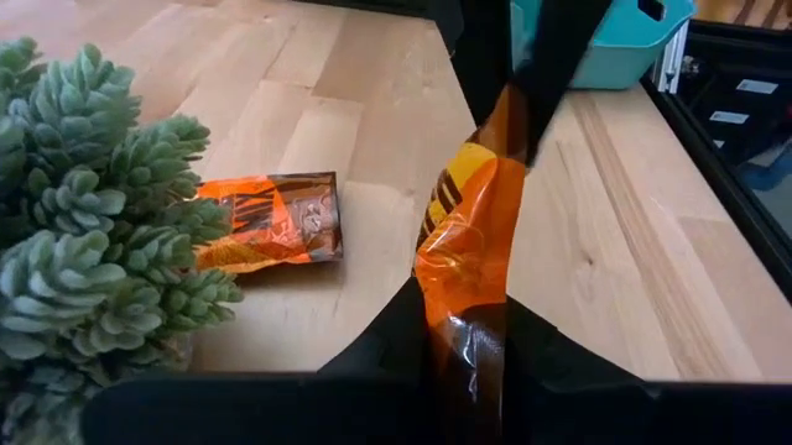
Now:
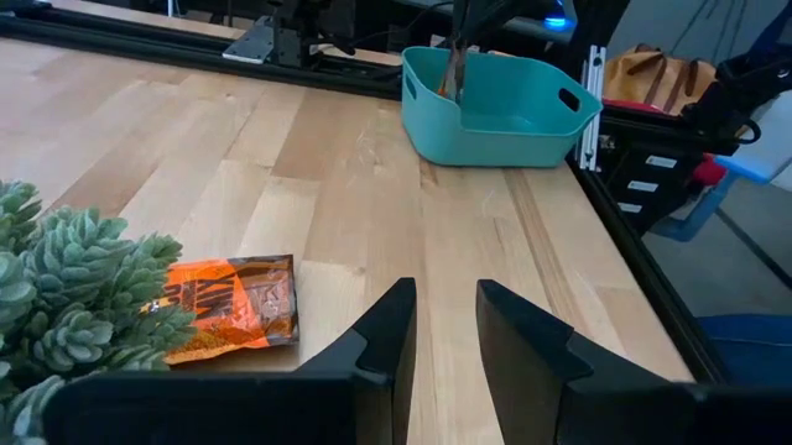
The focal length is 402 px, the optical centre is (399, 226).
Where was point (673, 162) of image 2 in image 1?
[773, 87]
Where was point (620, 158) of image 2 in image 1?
[704, 86]
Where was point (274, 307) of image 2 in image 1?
[315, 221]
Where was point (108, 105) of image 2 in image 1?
[144, 28]
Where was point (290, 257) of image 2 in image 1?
[333, 174]
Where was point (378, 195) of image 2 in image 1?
[427, 117]
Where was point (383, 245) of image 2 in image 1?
[433, 167]
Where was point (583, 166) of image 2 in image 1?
[662, 88]
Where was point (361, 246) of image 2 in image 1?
[410, 168]
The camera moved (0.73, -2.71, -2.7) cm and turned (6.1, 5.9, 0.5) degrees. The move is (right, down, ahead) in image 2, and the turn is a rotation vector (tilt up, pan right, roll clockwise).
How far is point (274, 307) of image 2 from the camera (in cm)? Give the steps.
Match in image 1: (315, 221)
Lens distortion: small
With the camera's turn undone = (315, 221) rotated by (-6.1, -5.9, -0.5) degrees = (270, 265)
Disparity in y = 265 − 307 = -42 px
Pixels from centre = 265 − 226 = 39 px
Depth = (focal length × move down − pixels from centre × move ahead) / disparity = (402 × (-2.71) − 39 × (-2.7)) / (-42) = (-1089.42 − (-105.3)) / (-42) = -984.12 / (-42) = 23.4 cm
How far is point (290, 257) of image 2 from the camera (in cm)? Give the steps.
Match in image 1: (333, 174)
Lens distortion: small
With the camera's turn undone = (333, 174) rotated by (-6.1, -5.9, -0.5) degrees = (290, 217)
Disparity in y = 217 − 257 = -40 px
Pixels from centre = 217 − 226 = -9 px
Depth = (focal length × move down − pixels from centre × move ahead) / disparity = (402 × (-2.71) − (-9) × (-2.7)) / (-40) = (-1089.42 − 24.3) / (-40) = -1113.72 / (-40) = 27.8 cm
